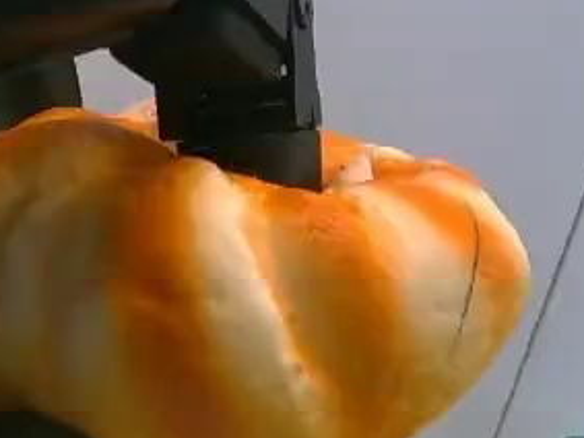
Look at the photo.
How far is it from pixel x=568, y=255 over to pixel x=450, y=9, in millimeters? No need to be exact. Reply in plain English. My estimate is 161 mm.
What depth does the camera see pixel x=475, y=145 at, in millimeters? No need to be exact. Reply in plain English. Its depth is about 473 mm.
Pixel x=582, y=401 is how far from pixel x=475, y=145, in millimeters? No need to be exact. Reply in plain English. Somewhere around 178 mm.
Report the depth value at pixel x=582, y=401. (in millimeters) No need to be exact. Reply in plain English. Somewhere near 523 mm.
